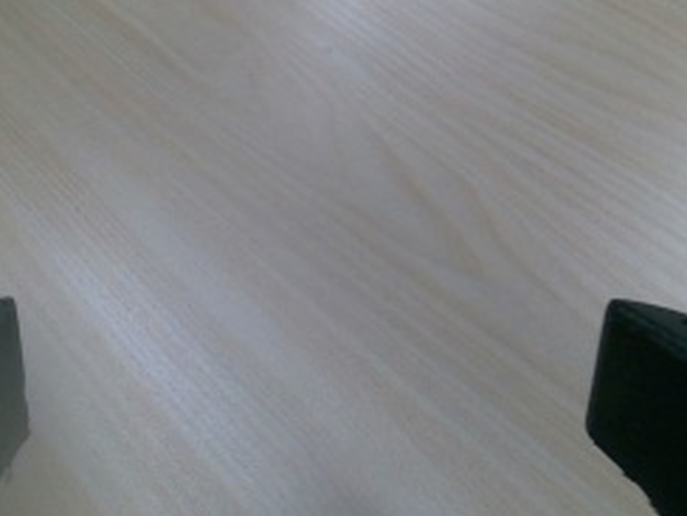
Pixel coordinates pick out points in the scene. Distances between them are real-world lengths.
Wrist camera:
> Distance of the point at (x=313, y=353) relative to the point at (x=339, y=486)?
~38 millimeters
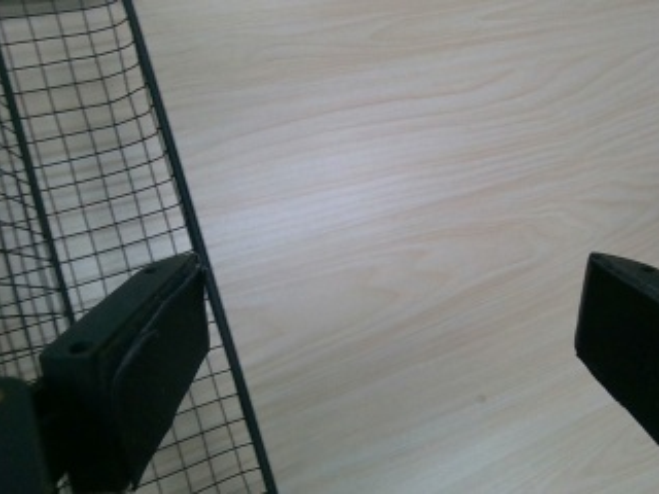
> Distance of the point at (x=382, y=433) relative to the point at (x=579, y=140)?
~277 millimeters
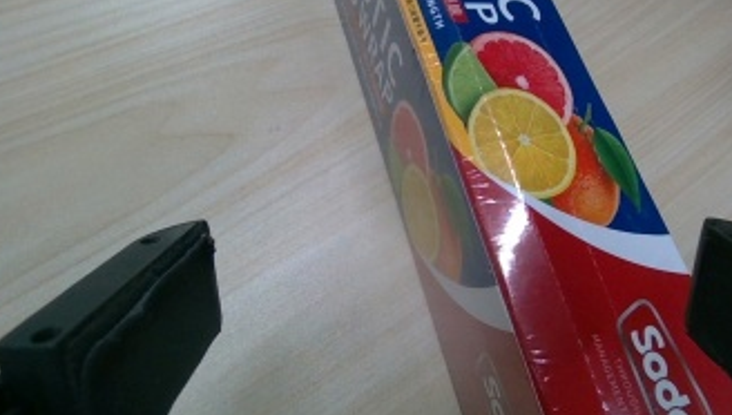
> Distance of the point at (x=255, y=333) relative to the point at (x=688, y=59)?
~234 millimeters
